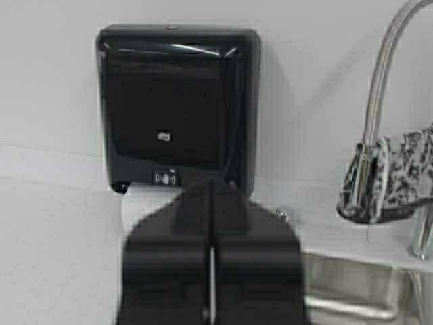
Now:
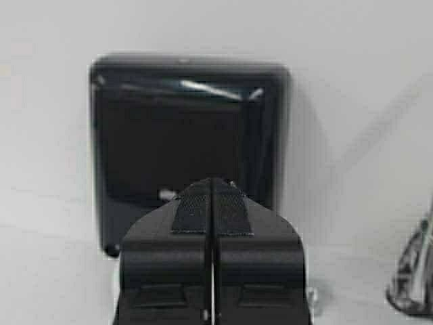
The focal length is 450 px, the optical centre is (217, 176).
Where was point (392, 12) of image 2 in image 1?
out of view
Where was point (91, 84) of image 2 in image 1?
[98, 51]
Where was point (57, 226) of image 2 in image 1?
[71, 176]
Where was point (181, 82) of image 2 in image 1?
[171, 45]
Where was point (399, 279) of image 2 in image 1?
[345, 193]
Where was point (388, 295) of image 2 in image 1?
[338, 208]
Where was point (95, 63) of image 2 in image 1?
[101, 30]
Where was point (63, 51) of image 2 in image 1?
[71, 24]
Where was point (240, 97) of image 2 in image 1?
[219, 55]
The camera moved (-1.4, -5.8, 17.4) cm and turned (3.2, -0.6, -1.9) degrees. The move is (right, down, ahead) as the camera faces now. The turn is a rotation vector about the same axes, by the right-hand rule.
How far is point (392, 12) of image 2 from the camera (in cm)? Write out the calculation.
Same point in image 1: out of view, so can't triangulate
Depth by eye ≈ 65.6 cm
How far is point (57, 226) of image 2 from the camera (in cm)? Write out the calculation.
Same point in image 1: (71, 176)
Lens distortion: small
With the camera's turn undone = (71, 176) rotated by (-3.2, 0.6, 1.9) degrees = (76, 196)
Disparity in y = 196 - 226 = -30 px
Pixels from centre = 196 - 176 = 20 px
Depth = (focal length * move down - pixels from centre * move ahead) / disparity = (450 * (-5.8) - 20 * 17.4) / (-30) = (-2610 - 348) / (-30) = -2958 / (-30) = 98.6 cm
